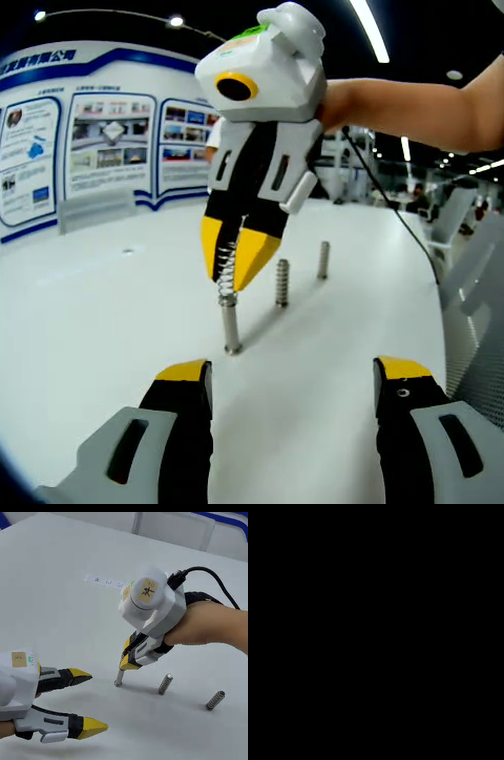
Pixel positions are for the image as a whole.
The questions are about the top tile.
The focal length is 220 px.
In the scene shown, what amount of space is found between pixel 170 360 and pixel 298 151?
0.198 metres

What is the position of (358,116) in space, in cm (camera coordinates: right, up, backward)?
(9.9, 13.8, -17.3)

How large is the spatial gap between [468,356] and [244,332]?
25.8 centimetres

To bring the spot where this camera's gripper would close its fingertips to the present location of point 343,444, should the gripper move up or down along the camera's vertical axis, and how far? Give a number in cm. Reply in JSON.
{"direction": "down", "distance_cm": 6.3}

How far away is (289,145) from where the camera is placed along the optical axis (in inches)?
5.26

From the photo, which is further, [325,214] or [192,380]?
[325,214]

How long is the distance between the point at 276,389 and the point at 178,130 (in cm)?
255.9

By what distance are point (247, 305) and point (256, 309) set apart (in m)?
0.014

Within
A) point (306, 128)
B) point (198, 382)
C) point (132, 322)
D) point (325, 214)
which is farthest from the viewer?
point (325, 214)

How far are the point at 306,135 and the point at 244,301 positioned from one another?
0.207 m

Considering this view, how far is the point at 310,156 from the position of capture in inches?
5.20

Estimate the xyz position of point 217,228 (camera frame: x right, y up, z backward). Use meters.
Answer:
(-0.025, 0.017, -0.158)

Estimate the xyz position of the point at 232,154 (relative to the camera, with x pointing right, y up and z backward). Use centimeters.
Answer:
(-1.7, 7.4, -15.7)

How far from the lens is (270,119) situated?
0.136 meters

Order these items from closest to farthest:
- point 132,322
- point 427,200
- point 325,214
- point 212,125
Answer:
point 132,322 → point 325,214 → point 212,125 → point 427,200

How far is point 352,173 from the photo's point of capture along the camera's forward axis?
2.336 m

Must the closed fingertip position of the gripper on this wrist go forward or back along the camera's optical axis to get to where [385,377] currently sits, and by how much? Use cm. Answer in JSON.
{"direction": "back", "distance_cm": 3.9}

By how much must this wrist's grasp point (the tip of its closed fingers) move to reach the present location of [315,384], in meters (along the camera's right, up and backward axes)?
(0.025, -0.044, -0.038)

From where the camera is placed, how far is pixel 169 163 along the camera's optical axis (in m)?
2.159

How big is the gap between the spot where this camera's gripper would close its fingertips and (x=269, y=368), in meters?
0.070

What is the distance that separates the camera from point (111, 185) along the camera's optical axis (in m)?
1.746

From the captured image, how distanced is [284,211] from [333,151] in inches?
94.55

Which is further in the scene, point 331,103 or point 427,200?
point 427,200

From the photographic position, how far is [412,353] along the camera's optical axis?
6.28 inches

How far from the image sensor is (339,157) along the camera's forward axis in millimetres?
2022

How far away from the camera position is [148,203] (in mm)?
2118

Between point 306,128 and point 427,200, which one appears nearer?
point 306,128
